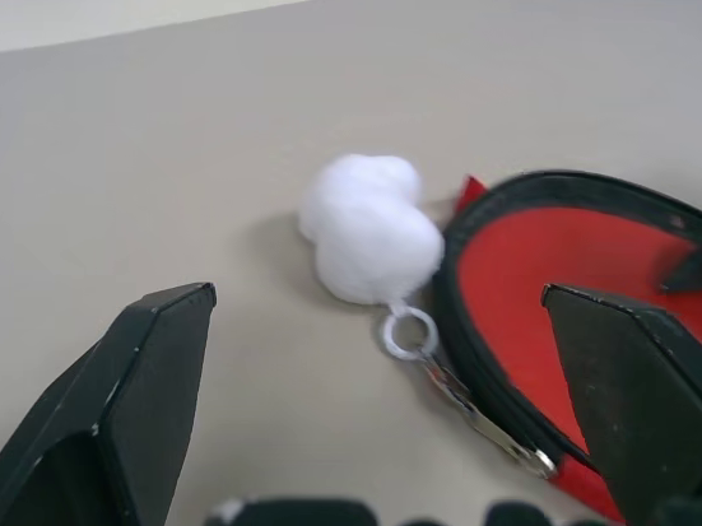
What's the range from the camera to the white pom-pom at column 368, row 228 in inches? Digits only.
8
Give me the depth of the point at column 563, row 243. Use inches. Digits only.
9
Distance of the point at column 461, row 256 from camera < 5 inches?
No.
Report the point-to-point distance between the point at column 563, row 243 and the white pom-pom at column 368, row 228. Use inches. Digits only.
4
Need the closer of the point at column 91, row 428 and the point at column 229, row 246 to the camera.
point at column 91, row 428
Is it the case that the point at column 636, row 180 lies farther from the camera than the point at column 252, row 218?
Yes.
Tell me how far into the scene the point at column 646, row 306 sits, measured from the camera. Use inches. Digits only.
3
